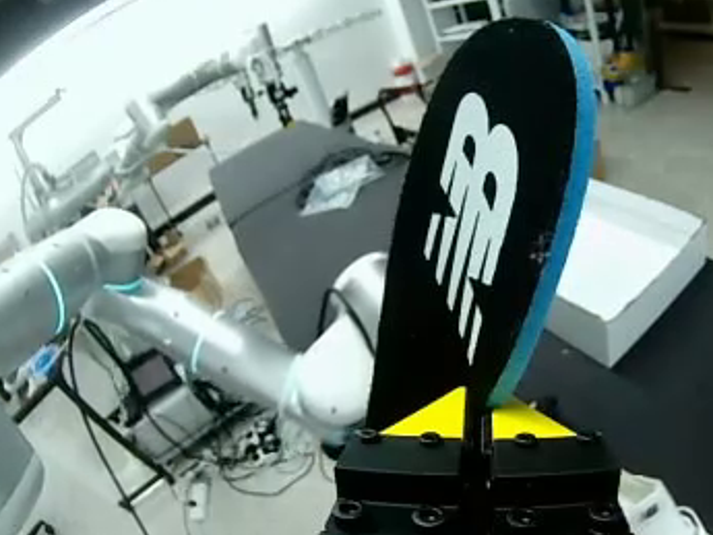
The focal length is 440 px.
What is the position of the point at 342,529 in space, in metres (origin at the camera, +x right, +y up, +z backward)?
(-0.006, -0.050, -0.073)

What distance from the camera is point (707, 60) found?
9.742ft

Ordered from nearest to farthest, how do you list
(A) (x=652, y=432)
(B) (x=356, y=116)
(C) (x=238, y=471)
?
(A) (x=652, y=432) → (C) (x=238, y=471) → (B) (x=356, y=116)

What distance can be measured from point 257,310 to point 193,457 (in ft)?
3.221

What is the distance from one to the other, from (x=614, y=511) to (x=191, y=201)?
5.046 m

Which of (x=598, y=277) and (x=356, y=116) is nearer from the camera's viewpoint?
(x=598, y=277)

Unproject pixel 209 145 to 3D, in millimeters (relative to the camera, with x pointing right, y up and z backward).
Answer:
(-1530, 1159, -4135)

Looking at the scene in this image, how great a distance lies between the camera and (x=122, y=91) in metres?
3.865

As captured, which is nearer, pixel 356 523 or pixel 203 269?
pixel 356 523

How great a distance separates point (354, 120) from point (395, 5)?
1.513 metres

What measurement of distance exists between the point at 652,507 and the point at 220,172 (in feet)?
8.505

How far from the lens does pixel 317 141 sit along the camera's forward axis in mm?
2155

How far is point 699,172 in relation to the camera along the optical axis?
1.866 meters

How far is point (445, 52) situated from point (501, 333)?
17.803 ft

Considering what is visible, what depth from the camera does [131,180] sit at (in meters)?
1.462

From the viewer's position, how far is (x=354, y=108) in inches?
196.99

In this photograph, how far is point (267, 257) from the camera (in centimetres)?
132.1

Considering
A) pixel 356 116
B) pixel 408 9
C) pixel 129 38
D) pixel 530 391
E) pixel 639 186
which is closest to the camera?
pixel 530 391

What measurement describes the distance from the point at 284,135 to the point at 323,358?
92.31 inches

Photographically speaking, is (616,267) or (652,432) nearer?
(652,432)

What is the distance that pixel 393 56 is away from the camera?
16.051 feet

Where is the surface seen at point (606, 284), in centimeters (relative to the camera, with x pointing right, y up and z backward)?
(43.0, -3.4, -67.3)

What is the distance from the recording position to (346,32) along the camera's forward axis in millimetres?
4526
